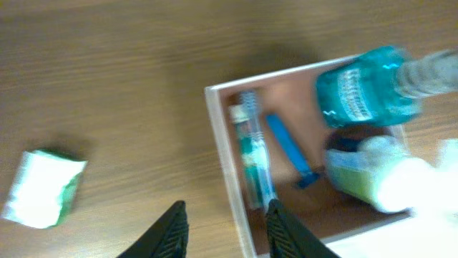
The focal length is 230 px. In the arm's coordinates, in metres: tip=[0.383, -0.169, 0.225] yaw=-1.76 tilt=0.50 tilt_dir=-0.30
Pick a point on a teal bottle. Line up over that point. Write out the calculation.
Teal bottle: at (371, 92)
Spot straight below the gripper: (218, 160)
Offset right in the picture ≈ 0.146 m
Offset up in the picture ≈ 0.077 m
Picture right, in the arm's axes = (cos(yaw), sin(yaw)) = (cos(-1.76), sin(-1.76)) = (-0.188, -0.982)
Picture up, in the arm's axes = (-sin(yaw), cos(yaw)) = (0.982, -0.188)
Move = offset right × picture right + offset up × picture up = 0.146 × (-0.188, -0.982) + 0.077 × (0.982, -0.188) = (0.048, -0.158) m
Target = tip + move = (0.383, -0.169) + (0.048, -0.158) = (0.431, -0.327) m
Distance to move = √(0.048² + (-0.158)²) = 0.165 m
Lined up before moving (within 0.02 m)? 0.165 ≥ 0.02, so no
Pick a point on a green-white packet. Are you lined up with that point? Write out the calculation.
Green-white packet: at (37, 207)
Spot straight below the gripper: (218, 160)
Offset right in the picture ≈ -0.220 m
Offset up in the picture ≈ -0.056 m
Picture right, in the arm's axes = (cos(yaw), sin(yaw)) = (cos(-1.76), sin(-1.76)) = (-0.188, -0.982)
Picture up, in the arm's axes = (-sin(yaw), cos(yaw)) = (0.982, -0.188)
Move = offset right × picture right + offset up × picture up = -0.220 × (-0.188, -0.982) + (-0.056) × (0.982, -0.188) = (-0.014, 0.227) m
Target = tip + move = (0.383, -0.169) + (-0.014, 0.227) = (0.369, 0.058) m
Distance to move = √((-0.014)² + 0.227²) = 0.227 m
Lined up (within 0.02 m)? 0.227 ≥ 0.02, so no
